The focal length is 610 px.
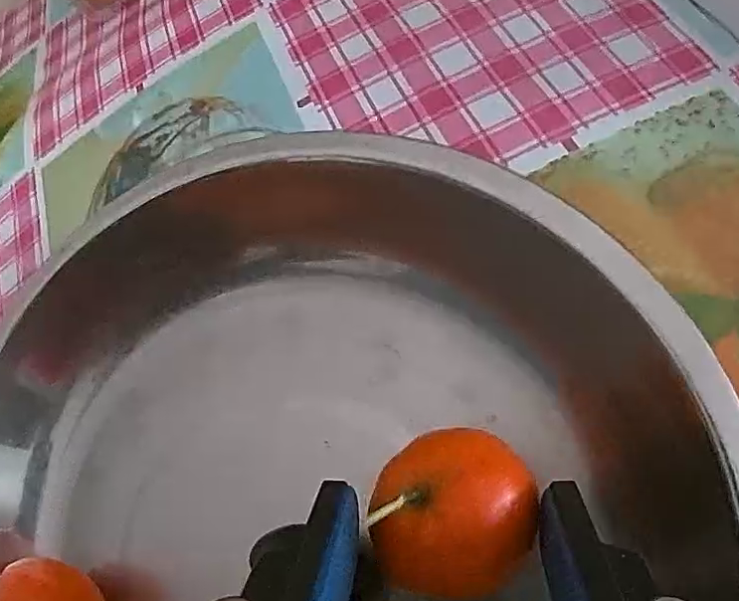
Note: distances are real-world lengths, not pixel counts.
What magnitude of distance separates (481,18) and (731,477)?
0.164 meters

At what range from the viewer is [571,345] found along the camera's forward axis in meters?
0.130

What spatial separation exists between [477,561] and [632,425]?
0.046m

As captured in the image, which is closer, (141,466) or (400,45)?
(141,466)

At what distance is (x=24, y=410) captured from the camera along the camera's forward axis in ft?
0.562

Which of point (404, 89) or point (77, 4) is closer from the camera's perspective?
point (404, 89)

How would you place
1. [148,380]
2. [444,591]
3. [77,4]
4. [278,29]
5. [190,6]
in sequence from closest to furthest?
[444,591] < [148,380] < [278,29] < [190,6] < [77,4]

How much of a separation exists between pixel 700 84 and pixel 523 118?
5.8 centimetres

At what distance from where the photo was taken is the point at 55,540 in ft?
0.553

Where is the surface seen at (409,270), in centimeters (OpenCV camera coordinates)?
(1.0, -0.8, 15.6)

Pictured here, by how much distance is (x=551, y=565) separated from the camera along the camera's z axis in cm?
9.6

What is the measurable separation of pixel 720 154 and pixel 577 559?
0.125m

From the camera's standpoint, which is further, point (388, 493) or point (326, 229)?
point (326, 229)

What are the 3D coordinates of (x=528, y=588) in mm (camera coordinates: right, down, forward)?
(35, 66, 124)

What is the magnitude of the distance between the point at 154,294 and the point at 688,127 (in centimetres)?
16.5

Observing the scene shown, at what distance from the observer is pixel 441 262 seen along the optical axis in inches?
5.89

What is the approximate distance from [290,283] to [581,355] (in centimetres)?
8.2

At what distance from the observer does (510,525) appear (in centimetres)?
10.2

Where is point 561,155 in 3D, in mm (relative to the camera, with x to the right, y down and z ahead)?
(53, -42, 163)

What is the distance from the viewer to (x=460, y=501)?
0.102 meters

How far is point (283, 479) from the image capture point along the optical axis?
15.5cm

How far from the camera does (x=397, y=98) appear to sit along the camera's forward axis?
18.8 cm

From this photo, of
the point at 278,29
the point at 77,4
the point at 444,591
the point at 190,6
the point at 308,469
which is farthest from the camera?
the point at 77,4
